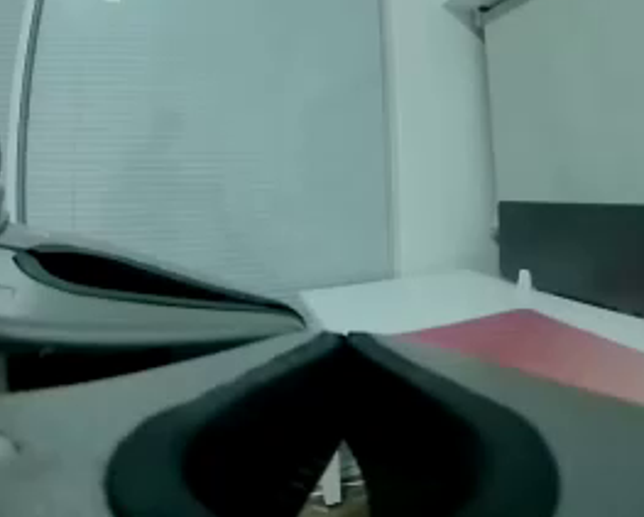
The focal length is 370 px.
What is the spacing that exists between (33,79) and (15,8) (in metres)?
0.247

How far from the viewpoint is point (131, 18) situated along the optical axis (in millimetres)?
913

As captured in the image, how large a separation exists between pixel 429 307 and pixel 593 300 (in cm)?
40.6

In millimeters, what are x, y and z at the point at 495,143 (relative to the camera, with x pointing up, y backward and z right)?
(406, -1254, 656)

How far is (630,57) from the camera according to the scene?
0.691 m

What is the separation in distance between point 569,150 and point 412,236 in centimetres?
58.9

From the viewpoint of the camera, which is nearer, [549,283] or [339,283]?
[549,283]

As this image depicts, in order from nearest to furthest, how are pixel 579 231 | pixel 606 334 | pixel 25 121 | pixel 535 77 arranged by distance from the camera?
pixel 606 334, pixel 579 231, pixel 25 121, pixel 535 77

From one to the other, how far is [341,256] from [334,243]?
0.161 ft

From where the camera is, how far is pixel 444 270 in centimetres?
134.1

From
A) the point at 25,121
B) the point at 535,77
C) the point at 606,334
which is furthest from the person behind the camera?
the point at 535,77

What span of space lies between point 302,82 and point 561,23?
87.2 centimetres

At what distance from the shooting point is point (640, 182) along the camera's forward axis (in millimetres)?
762

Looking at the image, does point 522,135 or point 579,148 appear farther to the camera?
point 522,135

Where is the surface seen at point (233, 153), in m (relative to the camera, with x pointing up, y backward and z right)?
(0.312, -1.088, -0.274)

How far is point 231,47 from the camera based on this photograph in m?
1.019

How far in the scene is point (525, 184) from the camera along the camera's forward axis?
1154 millimetres

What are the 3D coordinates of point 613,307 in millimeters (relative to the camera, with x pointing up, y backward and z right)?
(-150, -737, 656)

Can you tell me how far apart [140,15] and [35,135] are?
48.8 centimetres

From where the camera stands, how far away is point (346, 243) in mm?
1242

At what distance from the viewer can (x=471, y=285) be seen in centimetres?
110.9

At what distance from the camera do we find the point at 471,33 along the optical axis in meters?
1.220
